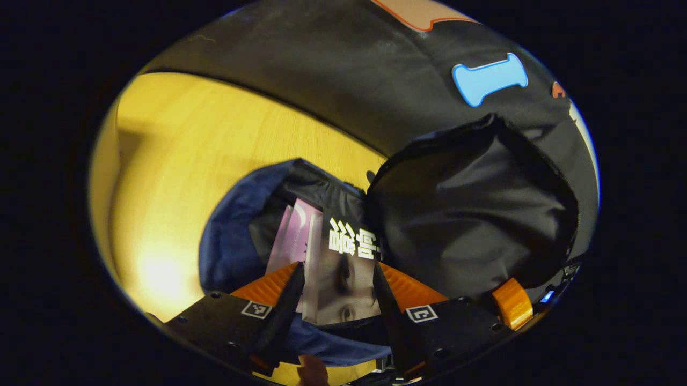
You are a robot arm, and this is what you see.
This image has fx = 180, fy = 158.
closer to camera: the spot at pixel (x=242, y=172) or the blue schoolbag at pixel (x=225, y=241)?
[A] the spot at pixel (x=242, y=172)
[B] the blue schoolbag at pixel (x=225, y=241)
Answer: [B] the blue schoolbag at pixel (x=225, y=241)
Give me the depth of the spot at pixel (x=417, y=129).
[A] 8.0 centimetres
[B] 36.2 centimetres
[C] 17.0 centimetres
[D] 3.7 centimetres
Answer: [B] 36.2 centimetres
Measure how much further back the spot at pixel (x=468, y=98) is relative to the spot at pixel (x=435, y=311).
[A] 34.2 centimetres
[B] 18.1 centimetres
Answer: [B] 18.1 centimetres
Give the depth of the spot at pixel (x=386, y=141) relative to the camera.
[A] 84.5 centimetres
[B] 42.0 centimetres
Answer: [B] 42.0 centimetres
Guess how far the spot at pixel (x=309, y=209) is from the lens.
[A] 12.8 centimetres
[B] 21.2 centimetres
[C] 7.7 centimetres
Answer: [B] 21.2 centimetres
distance the spot at pixel (x=342, y=157) and the spot at pixel (x=309, y=209)
[A] 44.8 centimetres
[B] 21.1 centimetres
Answer: [B] 21.1 centimetres
Give me the depth of the spot at pixel (x=342, y=157).
[A] 38.0 centimetres
[B] 144.6 centimetres
[C] 19.5 centimetres
[D] 74.1 centimetres
Answer: [A] 38.0 centimetres
The spot at pixel (x=417, y=129) from the spot at pixel (x=468, y=98), distance?
[A] 75.5 centimetres
[B] 35.1 centimetres
[C] 16.3 centimetres
Answer: [C] 16.3 centimetres
